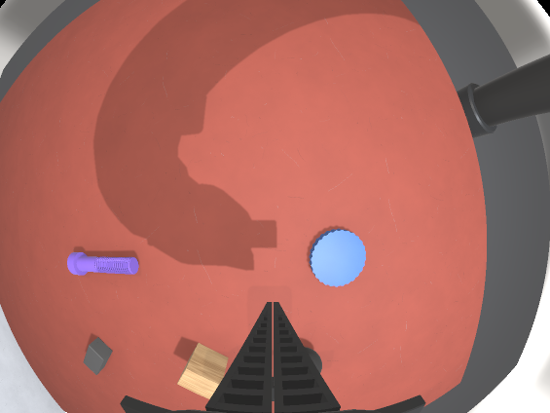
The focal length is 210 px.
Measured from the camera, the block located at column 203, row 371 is 172mm away.
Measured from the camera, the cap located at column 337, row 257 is 205mm away.
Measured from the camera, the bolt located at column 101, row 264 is 184mm away.
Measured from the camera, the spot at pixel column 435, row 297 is 222mm away.
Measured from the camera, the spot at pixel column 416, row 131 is 216mm away.
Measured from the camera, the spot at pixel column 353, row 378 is 222mm away.
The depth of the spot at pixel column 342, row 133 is 213mm.
